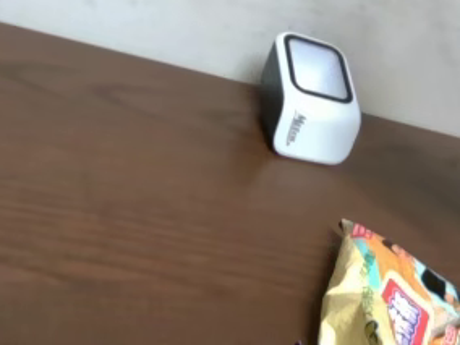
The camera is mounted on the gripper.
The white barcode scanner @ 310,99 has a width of 10.7 cm.
